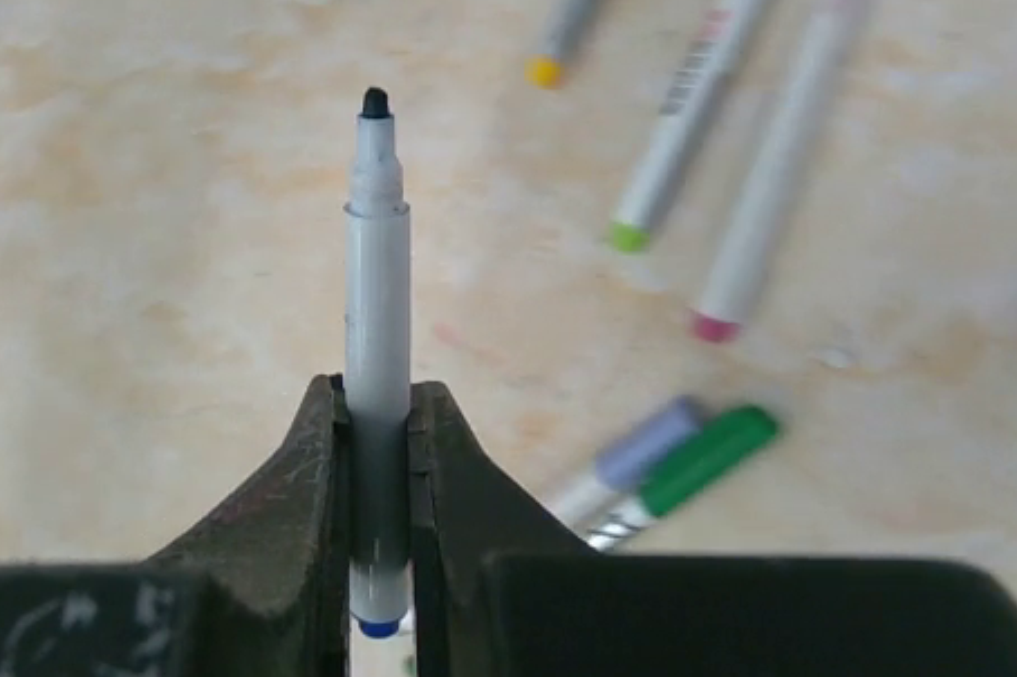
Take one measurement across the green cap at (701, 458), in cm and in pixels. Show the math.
True size ≈ 4.1 cm
Endpoints: (641, 501), (765, 413)
Apparent size = √((765 − 641)² + (501 − 413)²) = 152 px
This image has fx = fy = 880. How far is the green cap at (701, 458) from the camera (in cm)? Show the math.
Depth = focal length × true size ÷ apparent size = 880 × 4.1 ÷ 152 = 23.7 cm
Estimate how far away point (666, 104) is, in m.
0.245
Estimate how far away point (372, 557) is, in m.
0.127
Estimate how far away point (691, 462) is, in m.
0.235
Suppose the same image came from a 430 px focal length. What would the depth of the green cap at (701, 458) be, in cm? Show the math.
Depth = focal length × true size ÷ apparent size = 430 × 4.1 ÷ 152 = 11.6 cm
